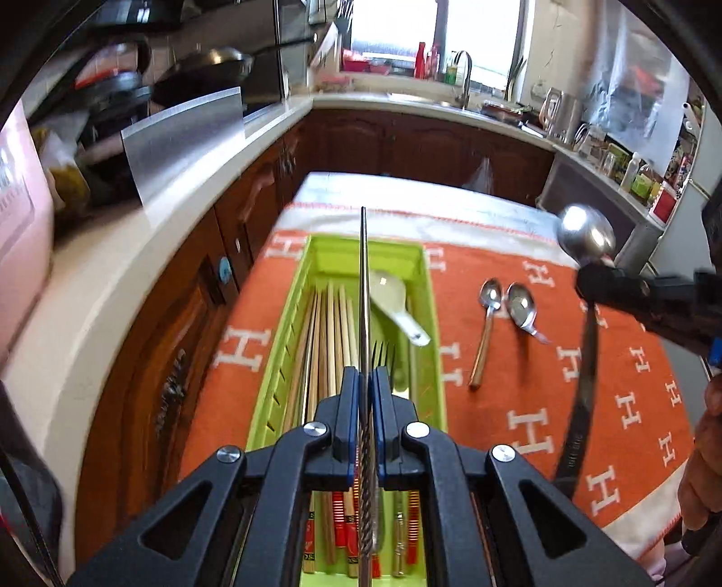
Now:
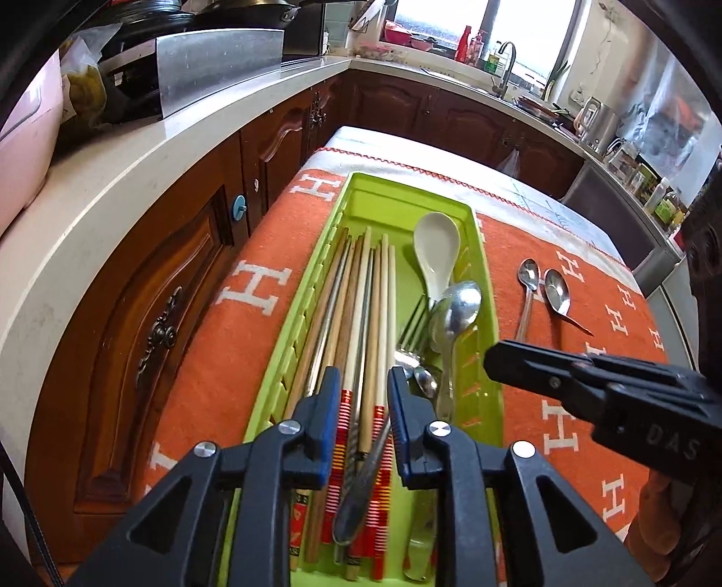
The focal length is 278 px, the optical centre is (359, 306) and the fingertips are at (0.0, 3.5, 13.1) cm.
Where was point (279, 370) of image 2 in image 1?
[262, 417]
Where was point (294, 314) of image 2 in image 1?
[271, 372]
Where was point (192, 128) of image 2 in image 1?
[171, 215]
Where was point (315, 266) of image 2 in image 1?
[286, 328]
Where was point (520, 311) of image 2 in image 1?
[481, 333]
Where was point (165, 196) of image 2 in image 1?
[159, 281]
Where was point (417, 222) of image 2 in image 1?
[374, 269]
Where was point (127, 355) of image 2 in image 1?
[147, 413]
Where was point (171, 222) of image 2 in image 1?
[167, 299]
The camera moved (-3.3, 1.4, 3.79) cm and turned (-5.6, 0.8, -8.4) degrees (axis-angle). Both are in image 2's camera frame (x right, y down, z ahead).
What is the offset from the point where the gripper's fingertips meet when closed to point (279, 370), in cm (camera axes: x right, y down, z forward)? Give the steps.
Match in image 1: (262, 417)
Lens distortion: too large to triangulate
Depth by eye ≈ 12.1 cm
Right of the camera ≈ -3.7 cm
Down from the camera ≈ 2.9 cm
Offset = (right, down, depth) - fingertips = (-3.7, 2.9, 12.1) - (0.0, 3.5, 13.1) = (-3.7, -0.6, -1.0) cm
Is that point where the fingertips would close? maybe
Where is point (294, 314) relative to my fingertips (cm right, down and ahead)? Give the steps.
Match in image 1: (271, 372)
Lens distortion: too large to triangulate
Depth by eye ≈ 13.4 cm
Right of the camera = (x - centre x) · depth / focal length = (294 - 359) · 13.4 / 278 = -3.1 cm
Down from the camera = (y - centre y) · depth / focal length = (314 - 306) · 13.4 / 278 = 0.4 cm
Offset = (right, down, depth) - fingertips = (-3.1, 0.4, 13.4) - (0.0, 3.5, 13.1) = (-3.1, -3.1, 0.3) cm
Is that point where the fingertips would close? no
